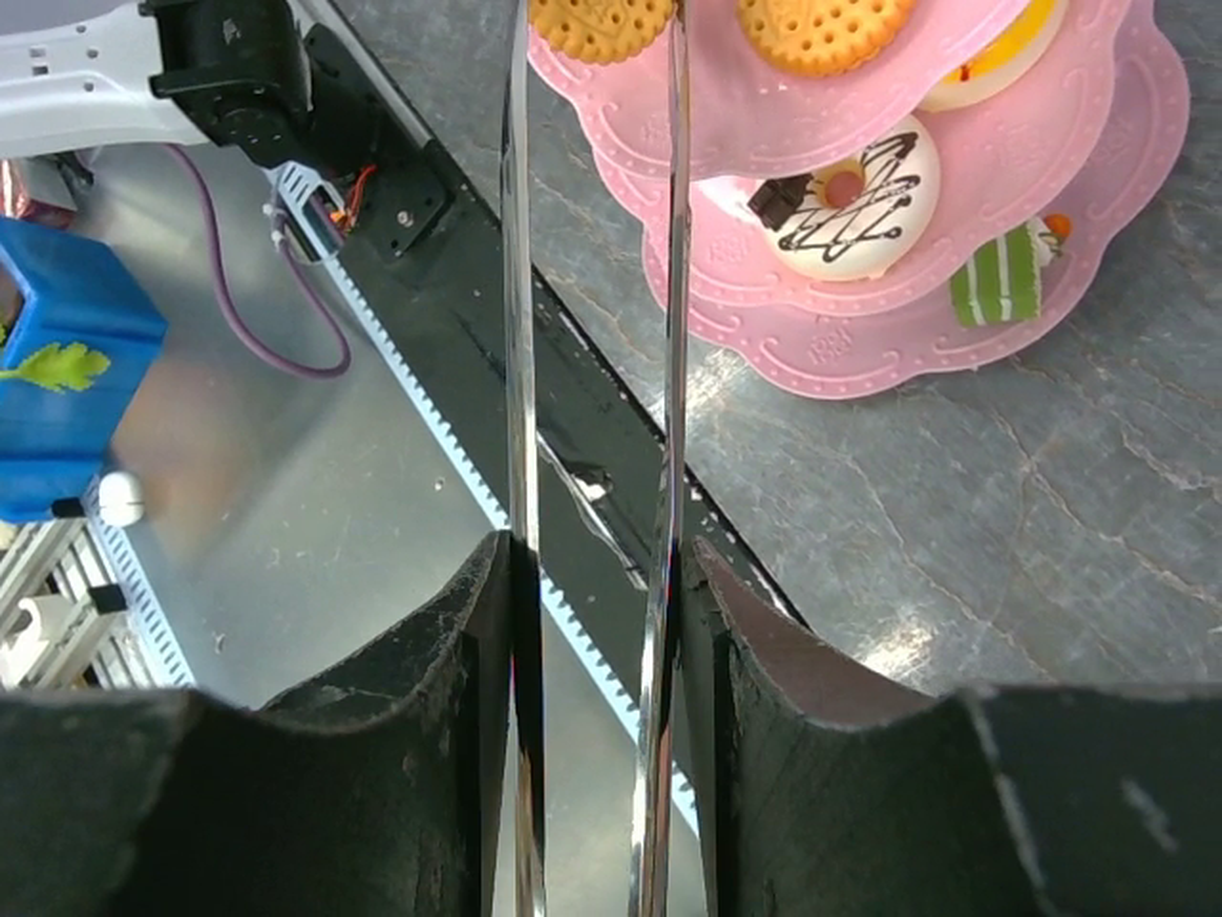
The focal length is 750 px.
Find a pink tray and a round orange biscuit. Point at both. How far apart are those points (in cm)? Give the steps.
Pink tray: pixel (766, 123), depth ≈ 20.6 cm
Round orange biscuit: pixel (804, 37), depth ≈ 19.4 cm
Difference across the image ≈ 1.9 cm
Depth difference = 20.6 - 19.4 = 1.2 cm
Straight-line distance = √(difference across the image² + depth difference²) = √(1.9² + 1.2²) = 2.2 cm
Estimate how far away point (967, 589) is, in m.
0.37
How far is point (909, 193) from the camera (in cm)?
26.2
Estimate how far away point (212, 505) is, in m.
0.63
